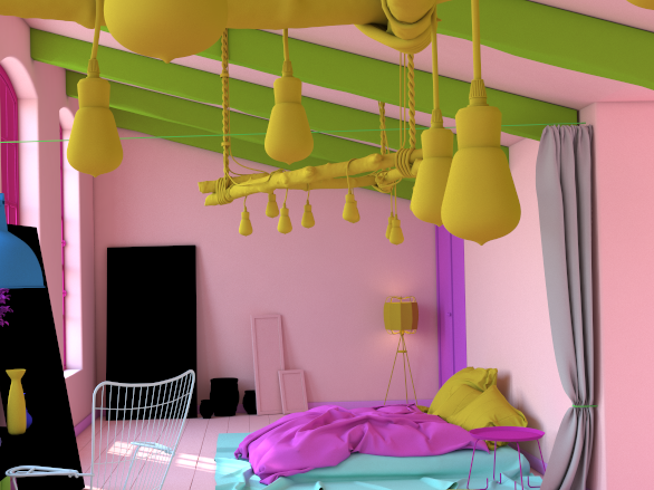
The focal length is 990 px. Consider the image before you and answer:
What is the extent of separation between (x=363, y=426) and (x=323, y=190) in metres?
5.01

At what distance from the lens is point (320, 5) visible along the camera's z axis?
6.58 ft

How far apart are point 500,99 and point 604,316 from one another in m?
1.76

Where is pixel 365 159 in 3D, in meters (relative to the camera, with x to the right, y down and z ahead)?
(0.24, -0.55, 6.37)

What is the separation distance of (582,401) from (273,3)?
5.87 m

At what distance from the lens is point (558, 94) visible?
7203 millimetres

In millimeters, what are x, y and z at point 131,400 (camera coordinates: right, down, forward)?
(-2473, 1960, 12362)

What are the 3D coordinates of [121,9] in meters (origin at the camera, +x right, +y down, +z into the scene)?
(-0.16, -0.18, 0.77)

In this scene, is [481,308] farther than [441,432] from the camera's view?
Yes

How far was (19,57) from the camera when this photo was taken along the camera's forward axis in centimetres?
870

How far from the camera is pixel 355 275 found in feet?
42.8

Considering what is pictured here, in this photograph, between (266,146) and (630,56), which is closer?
(266,146)

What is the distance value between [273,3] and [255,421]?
34.3ft

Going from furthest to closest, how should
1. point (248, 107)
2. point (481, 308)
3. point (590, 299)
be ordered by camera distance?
point (481, 308) > point (248, 107) > point (590, 299)

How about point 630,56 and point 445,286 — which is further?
point 445,286

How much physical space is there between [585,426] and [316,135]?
202 inches

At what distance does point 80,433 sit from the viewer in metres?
11.2

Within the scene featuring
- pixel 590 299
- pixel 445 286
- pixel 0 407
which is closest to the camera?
pixel 590 299

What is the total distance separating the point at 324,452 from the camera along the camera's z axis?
8.35 meters

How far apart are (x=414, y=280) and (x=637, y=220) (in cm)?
607

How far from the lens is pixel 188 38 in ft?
2.58

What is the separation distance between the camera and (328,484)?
8.19 m

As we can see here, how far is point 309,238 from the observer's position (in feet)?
42.7
